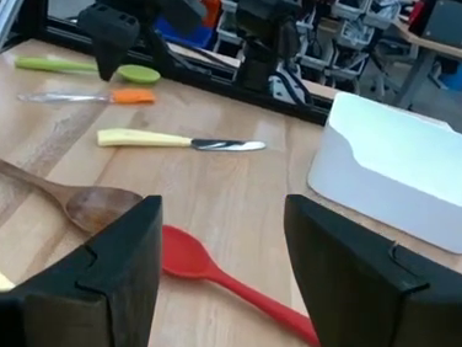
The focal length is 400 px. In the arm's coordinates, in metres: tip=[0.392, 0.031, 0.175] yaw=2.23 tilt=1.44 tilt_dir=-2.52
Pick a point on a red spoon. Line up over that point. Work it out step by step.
Red spoon: at (188, 263)
Spot straight below the gripper: below the image
Offset right in the image ≈ 0.029 m
Offset up in the image ≈ 0.140 m
Image right, in the arm's axes = (cos(yaw), sin(yaw)) = (cos(2.23), sin(2.23)) = (-0.612, 0.790)
Image up, in the arm's axes = (-sin(yaw), cos(yaw)) = (-0.790, -0.612)
Move = offset right × image right + offset up × image up = 0.029 × (-0.612, 0.790) + 0.140 × (-0.790, -0.612) = (-0.128, -0.063) m
Goal = tip + move = (0.392, 0.031) + (-0.128, -0.063) = (0.264, -0.032) m
Distance to move = √((-0.128)² + (-0.063)²) = 0.143 m
Lined up before moving (within 0.02 m)? 0.143 ≥ 0.02, so no
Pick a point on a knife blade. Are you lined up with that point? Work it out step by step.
Knife blade: at (117, 135)
Spot straight below the gripper: below the image
Offset right in the image ≈ -0.052 m
Offset up in the image ≈ 0.302 m
Image right, in the arm's axes = (cos(yaw), sin(yaw)) = (cos(2.23), sin(2.23)) = (-0.612, 0.790)
Image up, in the arm's axes = (-sin(yaw), cos(yaw)) = (-0.790, -0.612)
Move = offset right × image right + offset up × image up = -0.052 × (-0.612, 0.790) + 0.302 × (-0.790, -0.612) = (-0.207, -0.226) m
Goal = tip + move = (0.392, 0.031) + (-0.207, -0.226) = (0.185, -0.195) m
Distance to move = √((-0.207)² + (-0.226)²) = 0.306 m
Lined up (within 0.02 m)? 0.306 ≥ 0.02, so no
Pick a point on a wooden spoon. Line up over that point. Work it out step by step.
Wooden spoon: at (92, 206)
Spot straight below the gripper: below the image
Offset right in the image ≈ -0.054 m
Offset up in the image ≈ 0.180 m
Image right, in the arm's axes = (cos(yaw), sin(yaw)) = (cos(2.23), sin(2.23)) = (-0.612, 0.790)
Image up, in the arm's axes = (-sin(yaw), cos(yaw)) = (-0.790, -0.612)
Move = offset right × image right + offset up × image up = -0.054 × (-0.612, 0.790) + 0.180 × (-0.790, -0.612) = (-0.109, -0.153) m
Goal = tip + move = (0.392, 0.031) + (-0.109, -0.153) = (0.283, -0.122) m
Distance to move = √((-0.109)² + (-0.153)²) = 0.188 m
Lined up before moving (within 0.02 m)? 0.188 ≥ 0.02, so no
